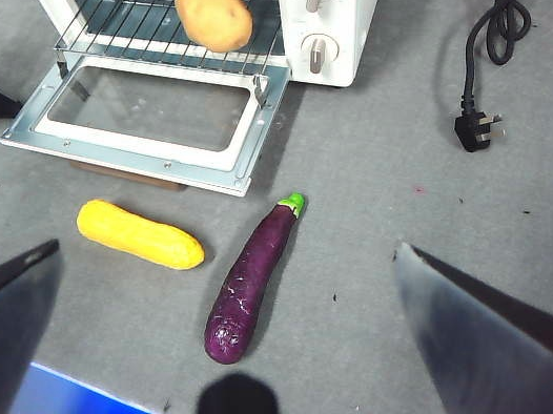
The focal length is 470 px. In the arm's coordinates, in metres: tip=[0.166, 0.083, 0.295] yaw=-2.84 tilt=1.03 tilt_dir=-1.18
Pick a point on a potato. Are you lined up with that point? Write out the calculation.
Potato: at (213, 14)
Where the gripper would land if lowered vertically: below the image
Gap right in the image ≈ -0.037 m
Gap up in the image ≈ 0.318 m
Image right, in the arm's axes = (cos(yaw), sin(yaw)) = (cos(-2.84), sin(-2.84)) = (-0.955, -0.297)
Image up, in the arm's axes = (-sin(yaw), cos(yaw)) = (0.297, -0.955)
Move = gap right × image right + gap up × image up = -0.037 × (-0.955, -0.297) + 0.318 × (0.297, -0.955) = (0.130, -0.293) m
New position = tip + move = (0.166, 0.083) + (0.130, -0.293) = (0.296, -0.210) m
Distance to move = √(0.130² + (-0.293)²) = 0.321 m
Lined up (within 0.02 m)? 0.321 ≥ 0.02, so no
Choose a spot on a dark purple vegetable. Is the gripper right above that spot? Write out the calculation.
Dark purple vegetable: at (232, 319)
Where the gripper would land if lowered vertically: below the image
Gap right in the image ≈ -0.029 m
Gap up in the image ≈ 0.065 m
Image right, in the arm's axes = (cos(yaw), sin(yaw)) = (cos(-2.84), sin(-2.84)) = (-0.955, -0.297)
Image up, in the arm's axes = (-sin(yaw), cos(yaw)) = (0.297, -0.955)
Move = gap right × image right + gap up × image up = -0.029 × (-0.955, -0.297) + 0.065 × (0.297, -0.955) = (0.047, -0.053) m
New position = tip + move = (0.166, 0.083) + (0.047, -0.053) = (0.213, 0.030) m
Distance to move = √(0.047² + (-0.053)²) = 0.071 m
Lined up (within 0.02 m)? 0.071 ≥ 0.02, so no
